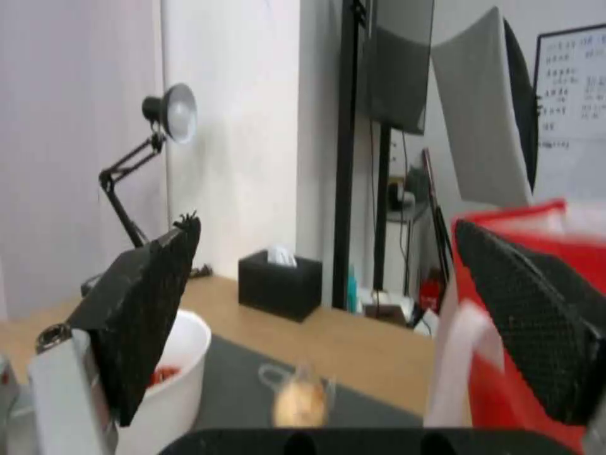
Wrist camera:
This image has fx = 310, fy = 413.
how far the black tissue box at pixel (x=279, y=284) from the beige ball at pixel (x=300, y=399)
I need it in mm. About 360 millimetres, straight-line.
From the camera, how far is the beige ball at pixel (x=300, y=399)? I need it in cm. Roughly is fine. Somewhere near 44 centimetres.
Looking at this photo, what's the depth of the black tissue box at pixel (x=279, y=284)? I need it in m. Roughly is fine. About 0.79 metres.
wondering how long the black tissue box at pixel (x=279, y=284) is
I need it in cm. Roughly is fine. close to 23 centimetres
